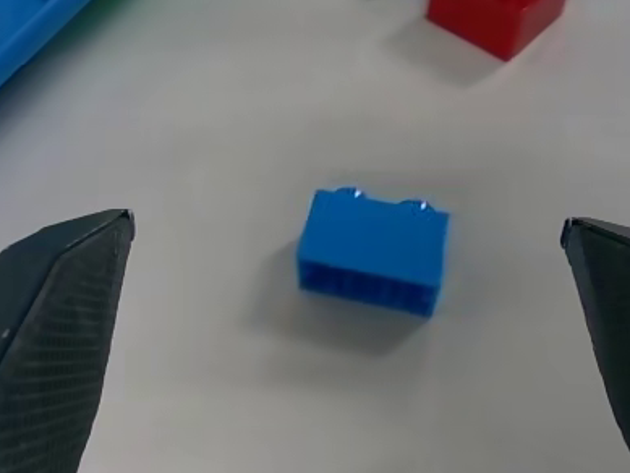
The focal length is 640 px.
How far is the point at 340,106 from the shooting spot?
187mm

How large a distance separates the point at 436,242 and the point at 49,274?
0.090 metres

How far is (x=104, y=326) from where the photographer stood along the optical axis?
8.9cm

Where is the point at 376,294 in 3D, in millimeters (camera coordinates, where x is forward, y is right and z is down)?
(147, 14, 13)

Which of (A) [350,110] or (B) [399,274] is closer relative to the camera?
(B) [399,274]

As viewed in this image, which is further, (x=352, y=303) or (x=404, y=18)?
(x=404, y=18)

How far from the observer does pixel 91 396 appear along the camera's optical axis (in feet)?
0.275

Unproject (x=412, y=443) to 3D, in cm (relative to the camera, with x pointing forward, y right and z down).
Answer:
(13.2, 2.0, 4.2)

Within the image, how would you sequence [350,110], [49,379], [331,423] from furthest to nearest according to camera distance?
[350,110], [331,423], [49,379]

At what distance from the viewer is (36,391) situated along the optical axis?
2.63 inches

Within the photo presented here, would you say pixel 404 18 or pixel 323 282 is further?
pixel 404 18

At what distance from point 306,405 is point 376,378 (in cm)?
1.6

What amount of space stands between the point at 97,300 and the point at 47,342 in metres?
0.017

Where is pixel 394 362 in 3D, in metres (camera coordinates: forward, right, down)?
(0.143, 0.017, 0.028)

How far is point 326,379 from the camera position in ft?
0.465

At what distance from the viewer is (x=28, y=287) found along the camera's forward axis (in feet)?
0.225

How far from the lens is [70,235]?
8.1cm

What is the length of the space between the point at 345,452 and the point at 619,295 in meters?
0.067

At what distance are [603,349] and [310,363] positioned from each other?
0.224ft

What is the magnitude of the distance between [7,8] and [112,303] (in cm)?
10.7

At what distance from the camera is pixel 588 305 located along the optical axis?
0.319 ft

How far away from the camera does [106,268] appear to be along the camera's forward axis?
3.54 inches

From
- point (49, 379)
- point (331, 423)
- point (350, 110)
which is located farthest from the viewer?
point (350, 110)
